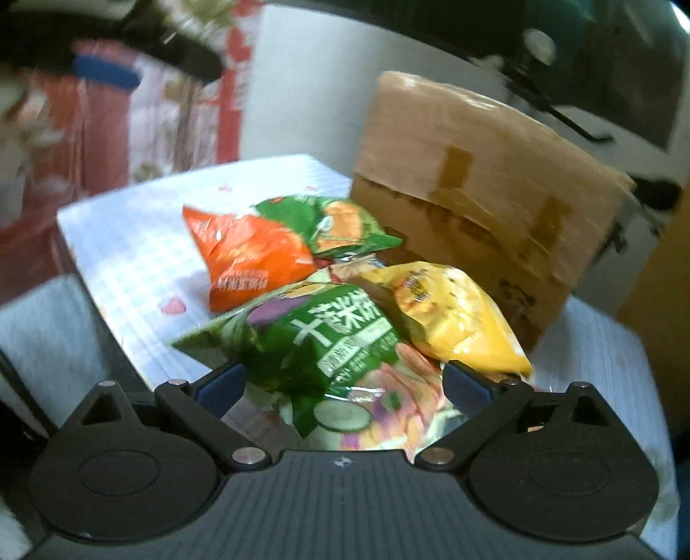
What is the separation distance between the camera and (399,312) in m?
0.221

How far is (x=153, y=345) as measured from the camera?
0.225 meters

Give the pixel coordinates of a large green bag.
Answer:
(315, 349)

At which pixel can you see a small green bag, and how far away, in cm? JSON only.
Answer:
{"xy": [341, 224], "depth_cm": 30.7}

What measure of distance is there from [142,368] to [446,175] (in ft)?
1.073

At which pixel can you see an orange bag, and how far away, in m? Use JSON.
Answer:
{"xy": [250, 259], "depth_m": 0.252}

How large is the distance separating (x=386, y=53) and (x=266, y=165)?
3.055 ft

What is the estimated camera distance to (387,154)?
1.092 ft

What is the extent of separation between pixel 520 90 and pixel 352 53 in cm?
67.1

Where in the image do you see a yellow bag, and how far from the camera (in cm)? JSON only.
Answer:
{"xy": [453, 319], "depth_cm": 20.5}

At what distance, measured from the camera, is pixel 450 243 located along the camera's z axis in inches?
12.94

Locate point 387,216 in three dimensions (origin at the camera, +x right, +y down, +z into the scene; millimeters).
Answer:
(53, -80, 365)

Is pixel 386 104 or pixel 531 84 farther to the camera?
pixel 531 84

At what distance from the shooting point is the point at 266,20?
2.810ft

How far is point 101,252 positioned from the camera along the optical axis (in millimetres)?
292

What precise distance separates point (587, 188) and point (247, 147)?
1.227 meters

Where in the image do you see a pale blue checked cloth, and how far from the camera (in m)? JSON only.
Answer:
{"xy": [142, 241], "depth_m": 0.326}

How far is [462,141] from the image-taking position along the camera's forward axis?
27.8cm

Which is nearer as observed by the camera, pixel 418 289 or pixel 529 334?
pixel 418 289

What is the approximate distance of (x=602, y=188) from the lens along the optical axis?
209mm

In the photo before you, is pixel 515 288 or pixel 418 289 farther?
pixel 515 288

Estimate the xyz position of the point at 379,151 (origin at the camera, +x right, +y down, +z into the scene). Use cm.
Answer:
(4.3, -15.0, 33.7)
